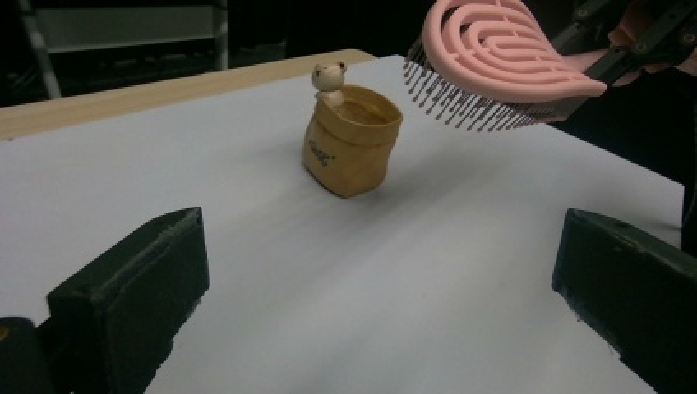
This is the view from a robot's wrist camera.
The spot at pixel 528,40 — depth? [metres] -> 0.191 metres.
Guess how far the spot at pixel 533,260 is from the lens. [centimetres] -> 32.1 centimetres.
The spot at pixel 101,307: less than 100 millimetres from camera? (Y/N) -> Y.
